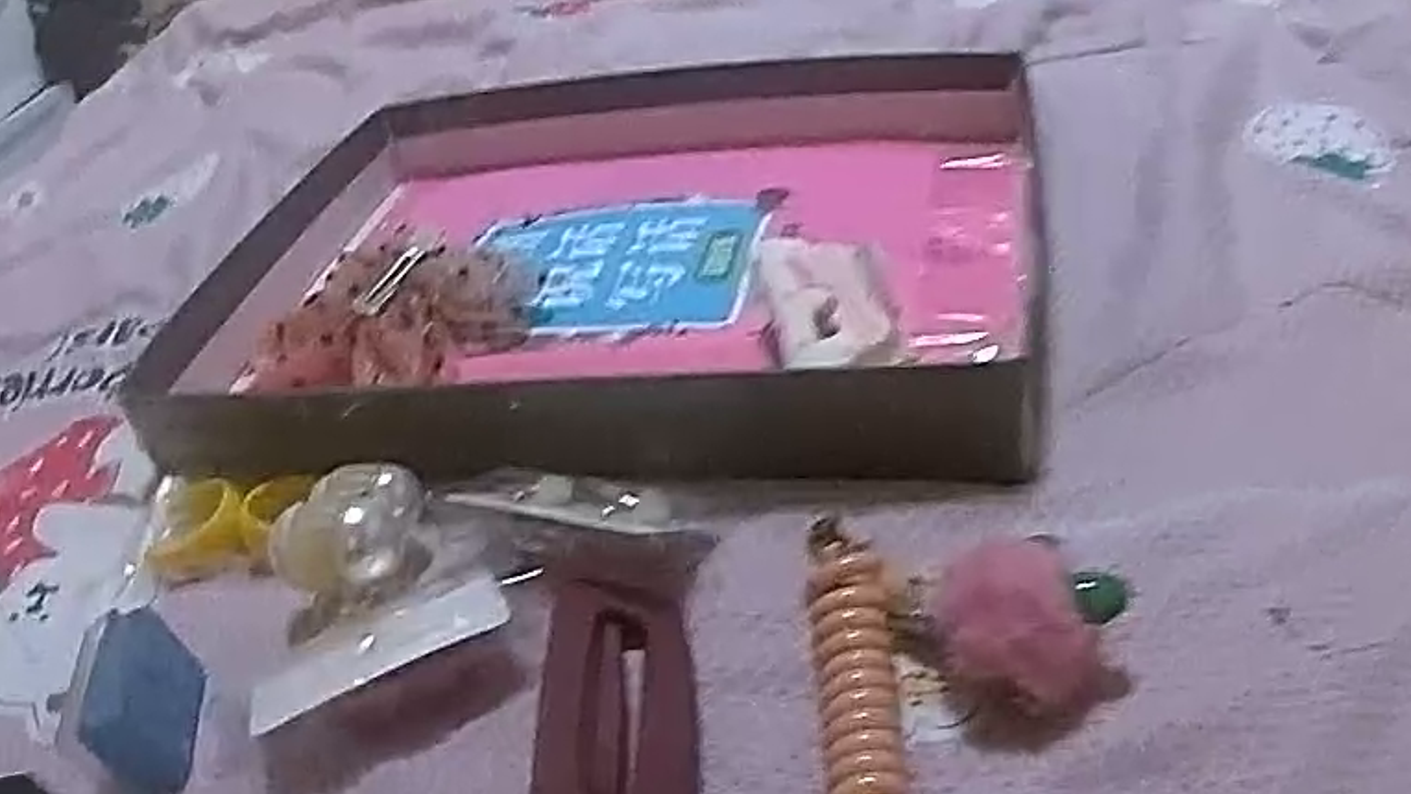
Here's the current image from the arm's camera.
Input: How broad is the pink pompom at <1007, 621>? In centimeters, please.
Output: About 3.0 centimeters across.
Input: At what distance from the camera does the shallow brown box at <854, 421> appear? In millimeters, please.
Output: Around 296 millimeters.
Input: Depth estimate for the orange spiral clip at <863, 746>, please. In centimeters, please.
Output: That's 22.9 centimeters.
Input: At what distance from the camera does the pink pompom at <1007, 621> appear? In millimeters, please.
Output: 231 millimeters.
